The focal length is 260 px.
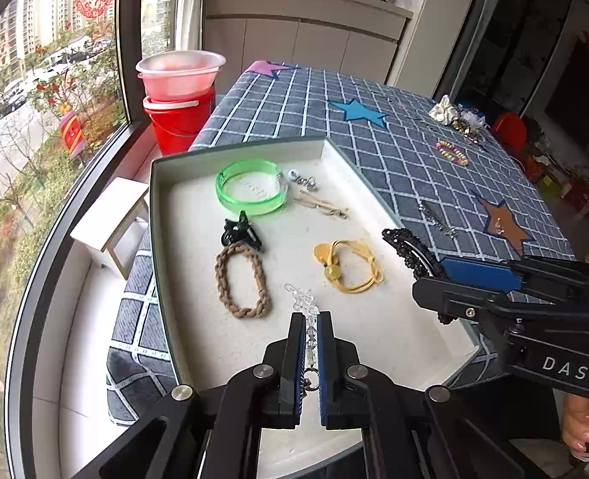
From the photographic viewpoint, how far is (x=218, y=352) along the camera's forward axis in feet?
0.552

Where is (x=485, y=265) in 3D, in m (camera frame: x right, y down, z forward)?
(0.125, 0.015, 0.138)

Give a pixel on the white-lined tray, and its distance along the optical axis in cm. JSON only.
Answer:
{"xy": [241, 148], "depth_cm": 27.7}

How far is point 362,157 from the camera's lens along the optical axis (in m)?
0.354

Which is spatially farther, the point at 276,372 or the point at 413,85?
the point at 413,85

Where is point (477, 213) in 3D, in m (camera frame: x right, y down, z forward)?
(0.276, -0.044, 0.327)

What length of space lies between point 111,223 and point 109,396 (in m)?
0.672

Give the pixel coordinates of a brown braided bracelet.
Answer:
(241, 281)

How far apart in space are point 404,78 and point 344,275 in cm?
150.5

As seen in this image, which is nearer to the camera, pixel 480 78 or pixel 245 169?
pixel 245 169

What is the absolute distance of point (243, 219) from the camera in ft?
0.752

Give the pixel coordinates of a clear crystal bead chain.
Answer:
(303, 298)

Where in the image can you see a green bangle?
[250,187]

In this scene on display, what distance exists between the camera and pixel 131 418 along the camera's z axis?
0.162 metres

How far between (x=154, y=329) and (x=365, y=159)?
0.329 metres

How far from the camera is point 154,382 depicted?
183mm

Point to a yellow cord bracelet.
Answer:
[348, 267]

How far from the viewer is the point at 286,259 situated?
0.735 feet

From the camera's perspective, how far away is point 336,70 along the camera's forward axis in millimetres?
1319

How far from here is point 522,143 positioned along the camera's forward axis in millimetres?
1325

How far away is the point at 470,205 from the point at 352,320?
287mm

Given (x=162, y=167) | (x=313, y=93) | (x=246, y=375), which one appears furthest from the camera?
(x=313, y=93)
